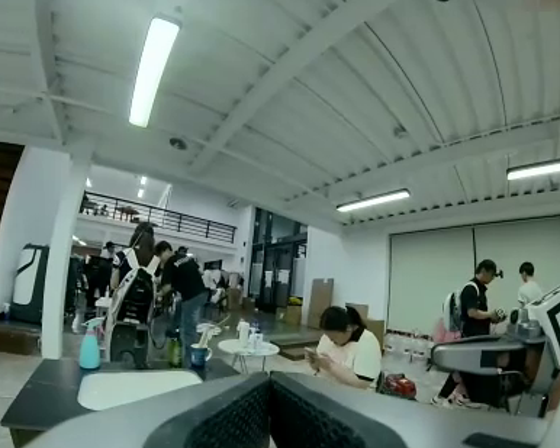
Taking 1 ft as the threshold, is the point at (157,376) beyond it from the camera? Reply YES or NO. YES
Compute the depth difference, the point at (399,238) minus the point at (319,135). 6.4 ft
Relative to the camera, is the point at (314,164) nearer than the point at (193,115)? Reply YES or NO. NO
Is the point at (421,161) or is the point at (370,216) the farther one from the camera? the point at (370,216)
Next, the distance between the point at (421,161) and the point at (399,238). 7.8 ft
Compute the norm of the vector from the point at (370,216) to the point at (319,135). 9.2 ft
